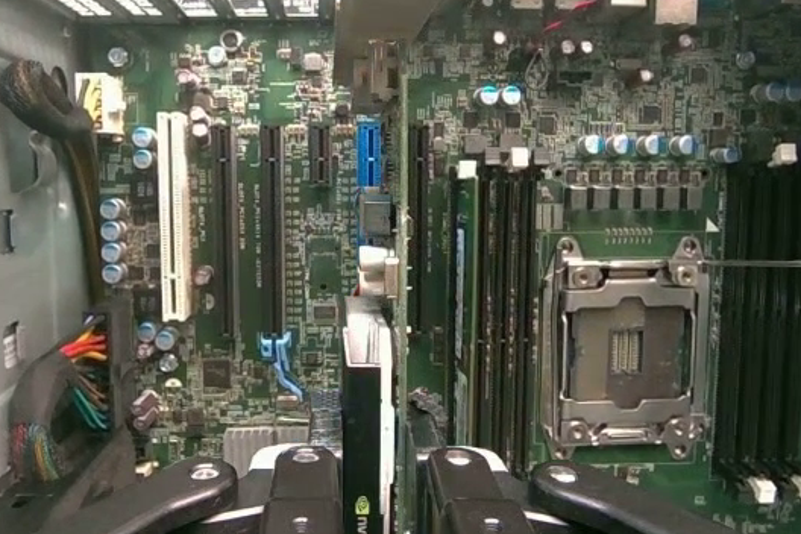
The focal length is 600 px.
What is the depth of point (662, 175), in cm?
26.1
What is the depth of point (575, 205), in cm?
25.7
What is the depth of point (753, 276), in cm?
26.3
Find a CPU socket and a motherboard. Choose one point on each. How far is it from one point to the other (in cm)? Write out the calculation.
CPU socket: pixel (625, 322), depth ≈ 26.5 cm
Motherboard: pixel (578, 213), depth ≈ 26.2 cm
Gap in the image plane ≈ 5.4 cm
Depth gap = 26.5 - 26.2 = 0.3 cm
Distance = √(gap in the image plane² + depth gap²) = √(5.4² + 0.3²) = 5.4 cm
